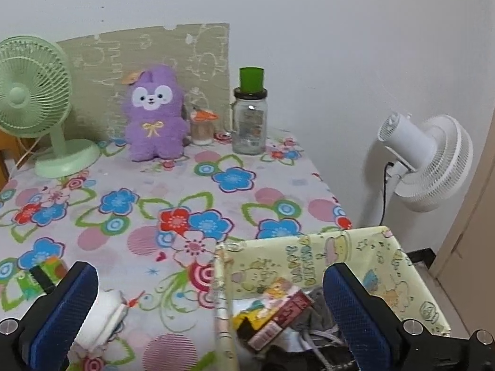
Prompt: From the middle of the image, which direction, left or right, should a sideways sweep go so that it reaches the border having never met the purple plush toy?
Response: right

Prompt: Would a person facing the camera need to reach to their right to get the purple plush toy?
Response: yes

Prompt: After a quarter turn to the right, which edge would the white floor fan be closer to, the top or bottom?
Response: bottom

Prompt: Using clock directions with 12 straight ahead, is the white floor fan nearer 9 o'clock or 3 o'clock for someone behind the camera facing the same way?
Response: 3 o'clock

